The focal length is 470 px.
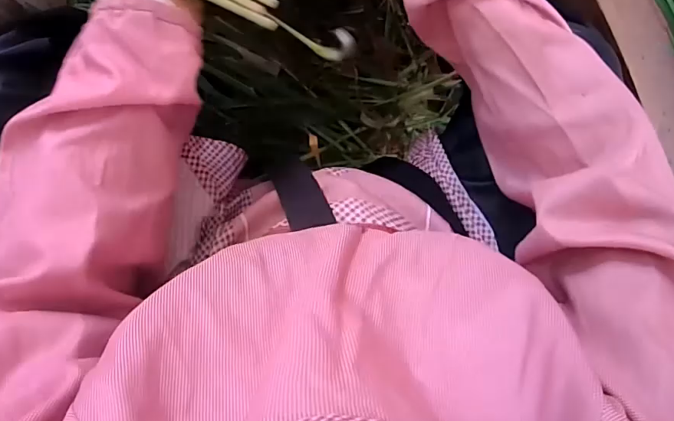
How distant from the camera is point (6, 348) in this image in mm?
199

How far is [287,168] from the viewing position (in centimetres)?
37.9

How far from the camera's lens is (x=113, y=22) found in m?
0.247

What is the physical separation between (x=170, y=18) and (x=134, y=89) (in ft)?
0.185

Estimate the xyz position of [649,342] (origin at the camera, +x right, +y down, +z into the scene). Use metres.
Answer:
(0.153, 0.061, 0.183)

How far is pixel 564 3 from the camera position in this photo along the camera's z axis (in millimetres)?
437

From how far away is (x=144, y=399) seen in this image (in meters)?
0.166

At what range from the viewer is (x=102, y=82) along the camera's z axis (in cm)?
24.1

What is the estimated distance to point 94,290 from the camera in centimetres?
23.2

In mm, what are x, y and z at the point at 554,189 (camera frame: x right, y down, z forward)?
(125, -12, 249)

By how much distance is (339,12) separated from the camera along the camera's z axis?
0.591 metres

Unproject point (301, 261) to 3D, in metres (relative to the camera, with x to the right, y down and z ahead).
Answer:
(-0.020, 0.028, 0.263)

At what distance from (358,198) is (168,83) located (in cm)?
16.0

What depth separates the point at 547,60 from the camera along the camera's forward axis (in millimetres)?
271
